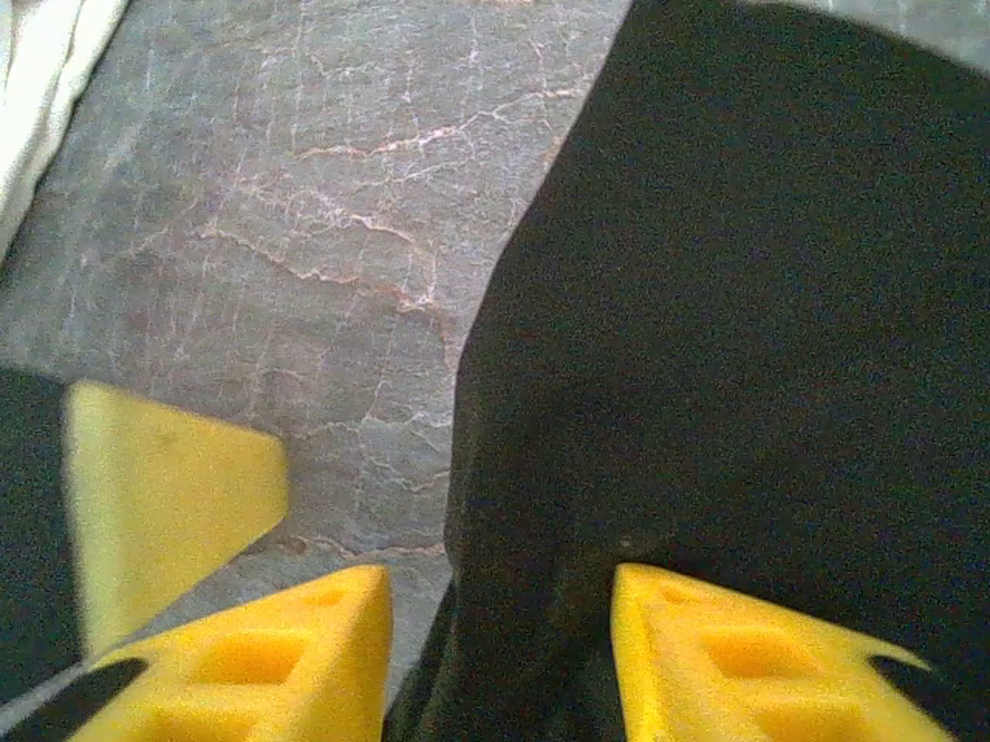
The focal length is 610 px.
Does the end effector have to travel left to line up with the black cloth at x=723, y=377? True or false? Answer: false
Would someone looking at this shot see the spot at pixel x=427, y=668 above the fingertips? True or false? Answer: false
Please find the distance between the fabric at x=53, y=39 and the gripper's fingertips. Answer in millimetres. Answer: 291 mm
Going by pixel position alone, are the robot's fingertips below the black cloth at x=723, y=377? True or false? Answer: true
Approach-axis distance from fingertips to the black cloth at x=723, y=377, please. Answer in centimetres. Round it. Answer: 3 cm
